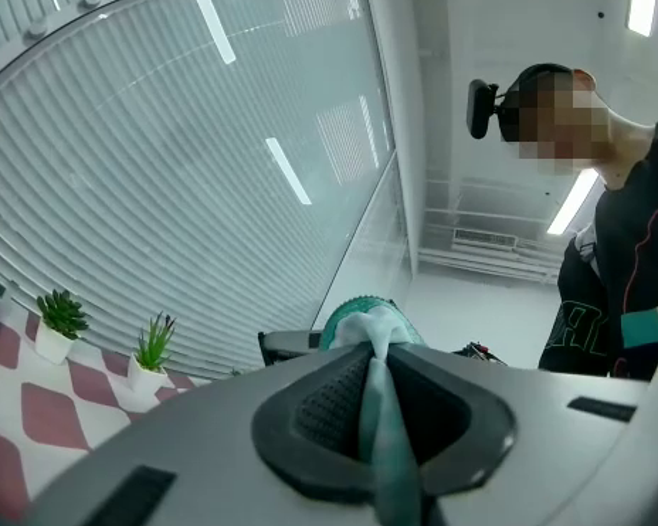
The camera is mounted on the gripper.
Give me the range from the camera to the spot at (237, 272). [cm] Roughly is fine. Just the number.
57
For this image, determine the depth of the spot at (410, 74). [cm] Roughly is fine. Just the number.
123
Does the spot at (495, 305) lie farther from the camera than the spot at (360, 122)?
yes
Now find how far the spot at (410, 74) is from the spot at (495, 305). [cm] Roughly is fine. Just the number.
301
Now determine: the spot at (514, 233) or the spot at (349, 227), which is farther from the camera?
spot at (514, 233)
